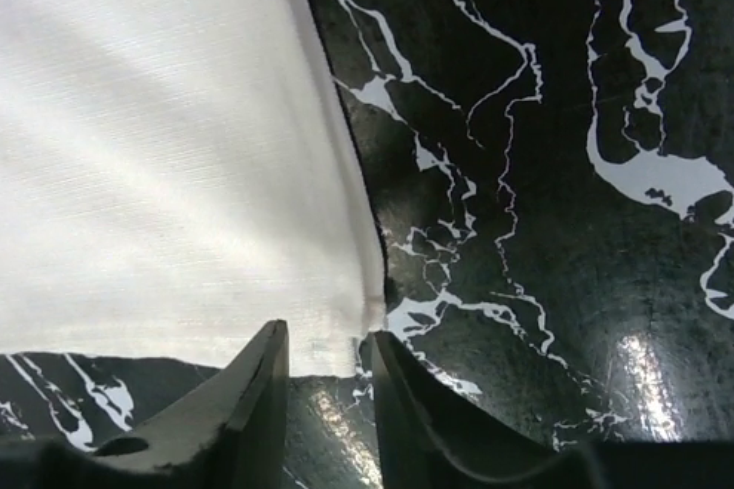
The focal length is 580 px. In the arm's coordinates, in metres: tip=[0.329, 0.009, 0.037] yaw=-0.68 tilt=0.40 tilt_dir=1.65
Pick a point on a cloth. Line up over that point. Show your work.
Cloth: at (104, 163)
Going straight down, the gripper lands at: (354, 275)
Offset right in the picture ~ -0.077 m
Offset up in the picture ~ 0.029 m
Picture right, in the arm's axes = (cos(yaw), sin(yaw)) = (cos(-0.68), sin(-0.68)) = (0.778, -0.629)
Picture up, in the arm's axes = (-sin(yaw), cos(yaw)) = (0.629, 0.778)
Move = offset right * picture right + offset up * picture up = -0.077 * (0.778, -0.629) + 0.029 * (0.629, 0.778) = (-0.042, 0.071) m
Goal = tip + move = (0.329, 0.009) + (-0.042, 0.071) = (0.287, 0.080) m
Length of the move = sqrt((-0.042)**2 + 0.071**2) = 0.082 m
Lined up already (within 0.02 m)? 0.082 >= 0.02, so no
